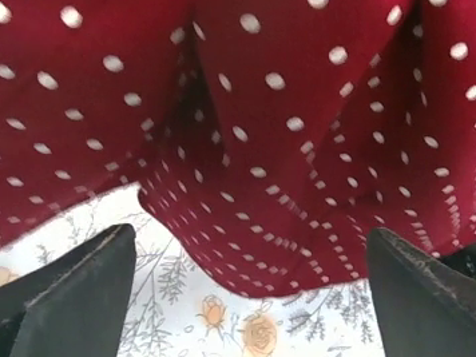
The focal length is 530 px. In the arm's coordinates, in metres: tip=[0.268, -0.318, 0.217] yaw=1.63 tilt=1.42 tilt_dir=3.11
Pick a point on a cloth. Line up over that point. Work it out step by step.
Cloth: at (322, 46)
Where the gripper would land: (65, 351)
Offset right in the image ~ -0.026 m, after correcting for the viewing angle (in raw pixels, the point is right of the landing spot)
Offset up in the image ~ 0.008 m
Image right, in the arm's axes = (cos(yaw), sin(yaw)) = (cos(1.63), sin(1.63)) = (-0.059, 0.998)
Image up, in the arm's axes = (-sin(yaw), cos(yaw)) = (-0.998, -0.059)
Move = offset right * image right + offset up * image up = -0.026 * (-0.059, 0.998) + 0.008 * (-0.998, -0.059) = (-0.006, -0.026) m
New position = tip + move = (0.268, -0.318) + (-0.006, -0.026) = (0.262, -0.344) m
Distance to move = sqrt((-0.006)**2 + (-0.026)**2) = 0.027 m
Lined up before moving (within 0.02 m)? 0.027 >= 0.02, so no
